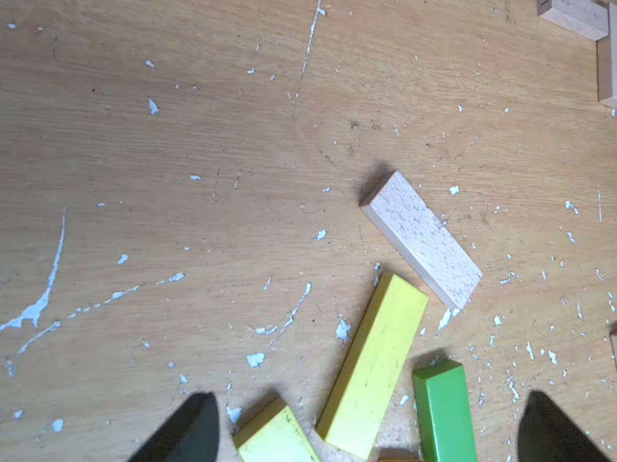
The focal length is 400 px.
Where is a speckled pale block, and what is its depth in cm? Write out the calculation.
Position in the image: (395, 208)
Edge pixels: (377, 187), (471, 294)
Span in the image = √((471 − 377)² + (294 − 187)²) = 142 px
Real span ≈ 9.1 cm
Depth = focal length × real span ÷ span in the image = 400 × 9.1 ÷ 142 = 25.6 cm
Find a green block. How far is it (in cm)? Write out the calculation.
Position in the image: (439, 383)
Edge pixels: (420, 429), (471, 422)
Span in the image = √((471 − 420)² + (429 − 422)²) = 51 px
Real span ≈ 3.3 cm
Depth = focal length × real span ÷ span in the image = 400 × 3.3 ÷ 51 = 25.9 cm
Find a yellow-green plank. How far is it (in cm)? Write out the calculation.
Position in the image: (352, 413)
Edge pixels: (347, 353), (399, 374)
Span in the image = √((399 − 347)² + (374 − 353)²) = 56 px
Real span ≈ 3.3 cm
Depth = focal length × real span ÷ span in the image = 400 × 3.3 ÷ 56 = 23.6 cm
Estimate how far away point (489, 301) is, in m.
0.29
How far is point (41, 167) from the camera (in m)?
0.18
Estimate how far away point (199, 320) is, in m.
0.20
